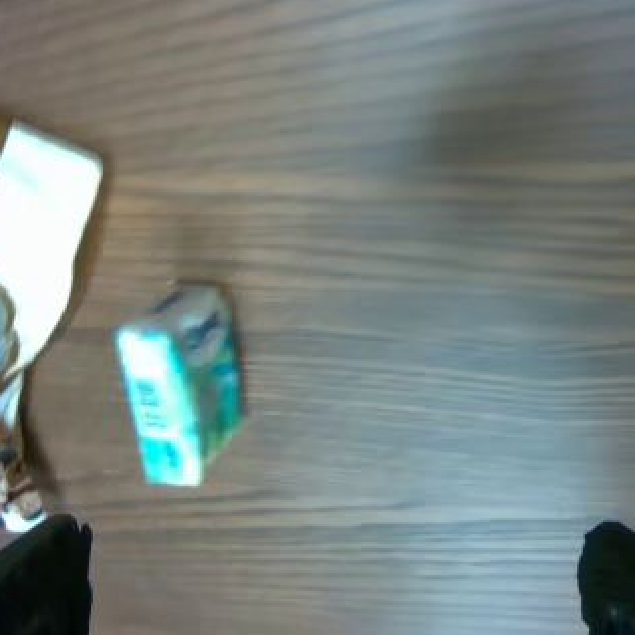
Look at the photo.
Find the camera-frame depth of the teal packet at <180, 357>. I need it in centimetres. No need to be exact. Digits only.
26
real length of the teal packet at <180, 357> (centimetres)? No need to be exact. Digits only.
8
